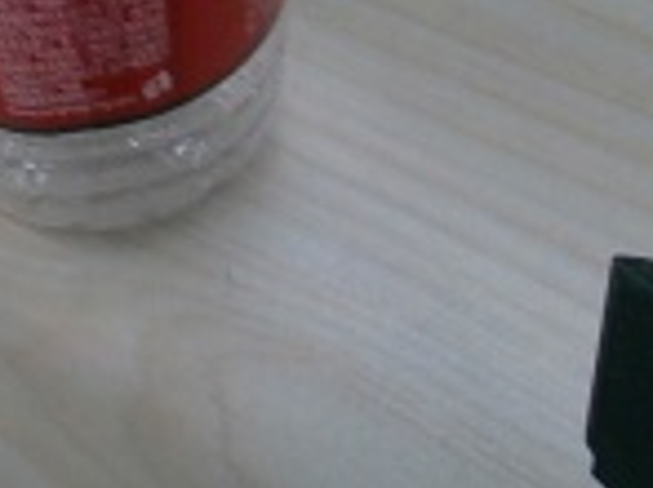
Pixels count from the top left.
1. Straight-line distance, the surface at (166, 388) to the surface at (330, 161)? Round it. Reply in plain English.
Straight-line distance, the surface at (166, 388) to the surface at (330, 161): 5 cm.
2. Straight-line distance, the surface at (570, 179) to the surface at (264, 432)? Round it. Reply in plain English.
Straight-line distance, the surface at (570, 179) to the surface at (264, 432): 7 cm.
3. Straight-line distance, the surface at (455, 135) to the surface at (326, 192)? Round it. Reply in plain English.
Straight-line distance, the surface at (455, 135) to the surface at (326, 192): 3 cm.
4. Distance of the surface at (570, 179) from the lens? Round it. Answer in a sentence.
Measured from the camera, the surface at (570, 179) is 18 cm away.
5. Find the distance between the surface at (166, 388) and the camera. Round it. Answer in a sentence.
The picture puts the surface at (166, 388) at a depth of 15 cm.
